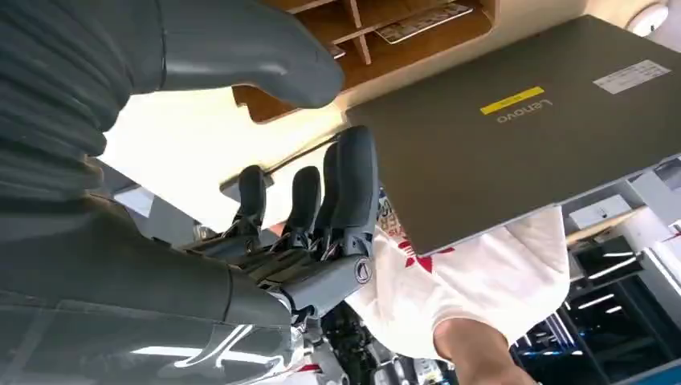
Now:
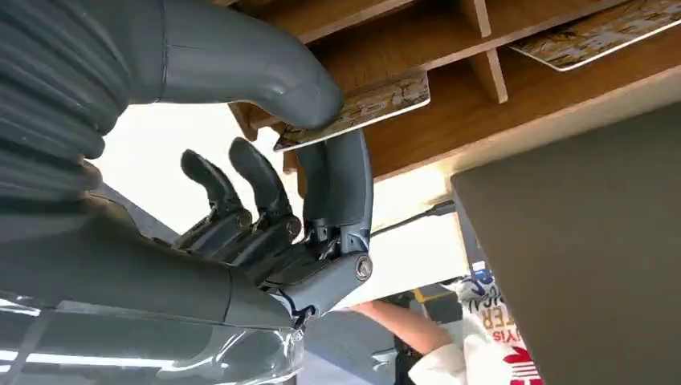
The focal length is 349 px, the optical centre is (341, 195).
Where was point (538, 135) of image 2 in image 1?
[400, 74]
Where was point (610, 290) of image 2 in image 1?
[434, 165]
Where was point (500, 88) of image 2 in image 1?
[367, 56]
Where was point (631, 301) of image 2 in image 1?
[443, 169]
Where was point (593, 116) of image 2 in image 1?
[432, 59]
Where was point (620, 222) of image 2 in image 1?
[442, 128]
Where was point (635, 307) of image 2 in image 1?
[444, 172]
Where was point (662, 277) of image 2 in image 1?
[457, 155]
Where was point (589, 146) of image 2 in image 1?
[431, 80]
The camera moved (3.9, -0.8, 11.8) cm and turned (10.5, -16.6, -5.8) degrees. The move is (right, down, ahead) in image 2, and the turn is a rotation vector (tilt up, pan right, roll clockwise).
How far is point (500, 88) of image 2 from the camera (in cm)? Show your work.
Same point in image 1: (367, 56)
Lens distortion: small
Without the rotation = (367, 56) rotated by (-10.5, 16.6, 5.8) degrees = (481, 128)
Parallax in y = 128 - 88 = 40 px
Pixels from centre = 128 - 195 = -67 px
Depth = (focal length * move down - pixels from centre * move ahead) / parallax = (349 * (-0.8) - (-67) * 11.8) / 40 = (-279.2 - (-790.6)) / 40 = 511.4 / 40 = 12.8 cm
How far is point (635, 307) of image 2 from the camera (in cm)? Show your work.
Same point in image 1: (444, 172)
Lens distortion: small
Without the rotation = (444, 172) rotated by (-10.5, 16.6, 5.8) degrees = (568, 256)
Parallax in x = 568 - 635 = -67 px
Pixels from centre = 568 - 341 = 227 px
Depth = (focal length * move right - pixels from centre * move ahead) / parallax = (349 * 3.9 - 227 * 11.8) / (-67) = (1361.1 - 2678.6) / (-67) = -1317.5 / (-67) = 19.7 cm
